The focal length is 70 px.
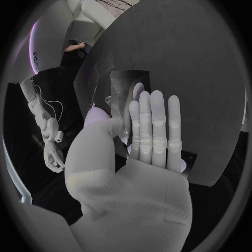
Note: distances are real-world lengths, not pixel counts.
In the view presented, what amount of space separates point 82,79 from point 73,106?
780 millimetres

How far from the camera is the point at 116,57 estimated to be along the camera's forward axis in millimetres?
240

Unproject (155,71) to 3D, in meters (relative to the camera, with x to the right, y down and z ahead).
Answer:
(0.088, -0.134, 0.183)

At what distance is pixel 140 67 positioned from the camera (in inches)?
8.06

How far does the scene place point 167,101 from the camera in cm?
19.6

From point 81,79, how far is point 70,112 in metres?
0.77

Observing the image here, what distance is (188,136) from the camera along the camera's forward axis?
0.18 m

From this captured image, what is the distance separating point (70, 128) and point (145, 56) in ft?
4.23

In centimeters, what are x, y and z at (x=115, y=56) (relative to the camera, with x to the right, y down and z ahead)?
(-4.7, -23.2, 24.1)

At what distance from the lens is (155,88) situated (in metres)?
0.20

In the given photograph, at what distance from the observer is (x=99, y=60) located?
0.30m

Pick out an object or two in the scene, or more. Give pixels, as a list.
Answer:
- packet [123,86]

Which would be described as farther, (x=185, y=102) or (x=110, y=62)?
(x=110, y=62)

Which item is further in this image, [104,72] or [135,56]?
[104,72]

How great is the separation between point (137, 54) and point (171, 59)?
0.11 m

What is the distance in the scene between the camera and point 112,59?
0.25m

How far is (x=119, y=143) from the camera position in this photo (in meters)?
0.44
